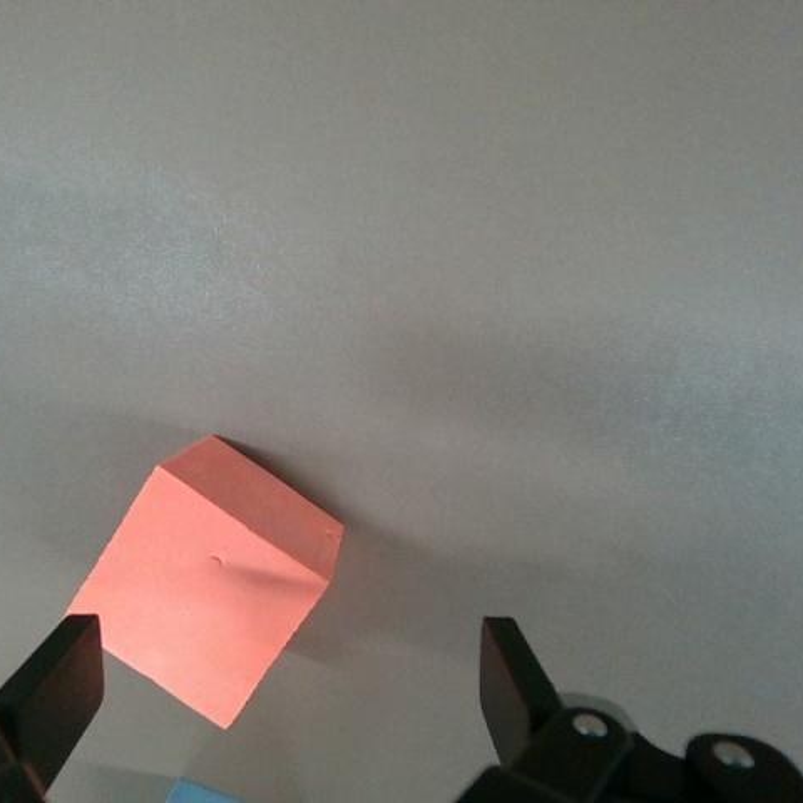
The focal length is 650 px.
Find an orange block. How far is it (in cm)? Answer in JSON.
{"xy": [216, 564], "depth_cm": 19.3}
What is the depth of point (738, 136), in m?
0.218
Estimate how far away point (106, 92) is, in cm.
23.5
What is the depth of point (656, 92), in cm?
21.8
